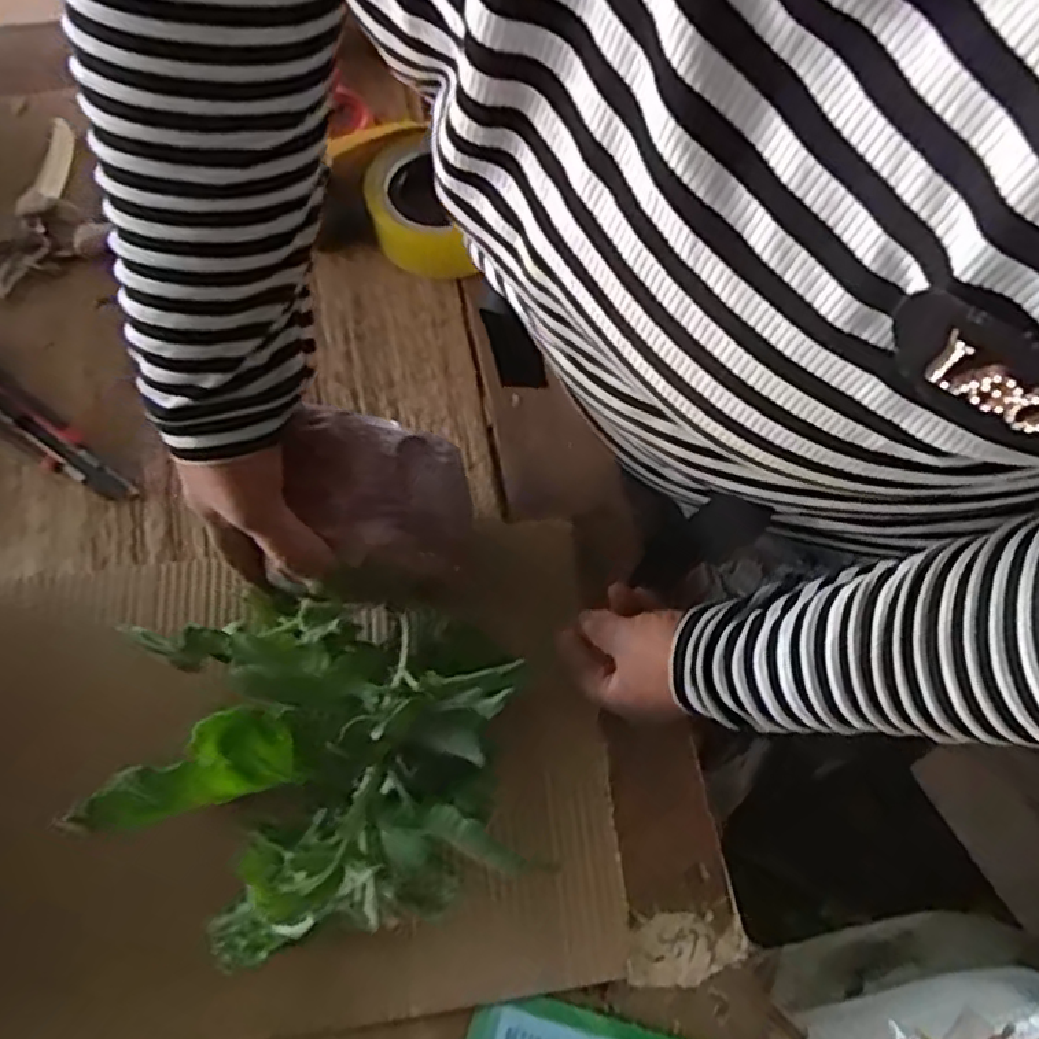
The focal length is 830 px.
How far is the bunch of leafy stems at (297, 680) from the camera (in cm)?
43.4
